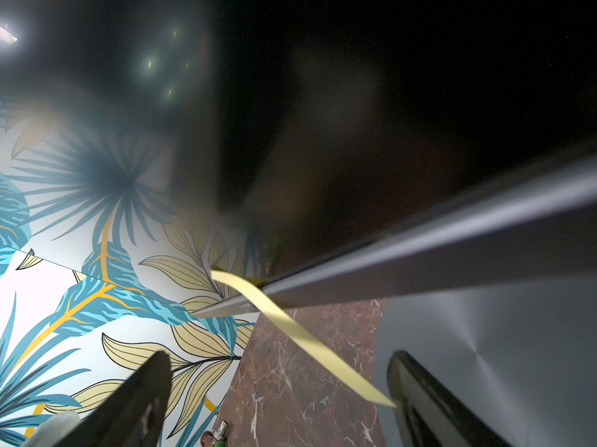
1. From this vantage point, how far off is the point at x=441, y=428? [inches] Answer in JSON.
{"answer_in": 2.8}
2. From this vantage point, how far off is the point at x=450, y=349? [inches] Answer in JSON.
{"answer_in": 7.9}
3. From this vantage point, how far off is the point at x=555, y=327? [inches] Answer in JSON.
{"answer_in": 6.1}
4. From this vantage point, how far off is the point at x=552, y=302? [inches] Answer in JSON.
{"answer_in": 6.4}
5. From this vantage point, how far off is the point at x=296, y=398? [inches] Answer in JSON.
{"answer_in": 14.4}
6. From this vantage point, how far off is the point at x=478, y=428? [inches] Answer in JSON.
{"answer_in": 2.6}
